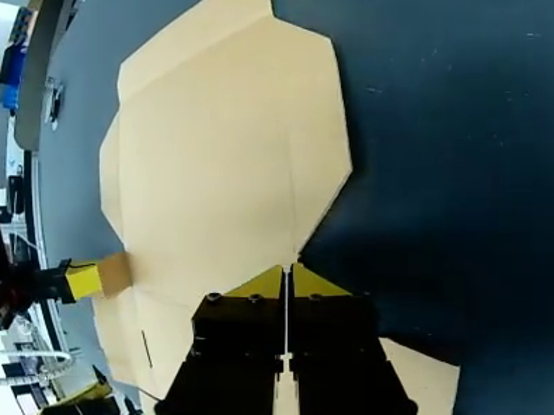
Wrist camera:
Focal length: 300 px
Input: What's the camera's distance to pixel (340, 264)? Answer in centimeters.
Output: about 13.6cm
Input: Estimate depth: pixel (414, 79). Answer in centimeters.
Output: about 10.7cm
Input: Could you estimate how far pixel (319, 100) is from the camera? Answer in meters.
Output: about 0.132m
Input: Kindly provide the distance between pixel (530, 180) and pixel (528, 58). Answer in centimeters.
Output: about 5.1cm
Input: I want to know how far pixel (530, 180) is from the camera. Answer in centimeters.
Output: about 8.4cm
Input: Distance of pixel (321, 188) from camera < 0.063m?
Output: no
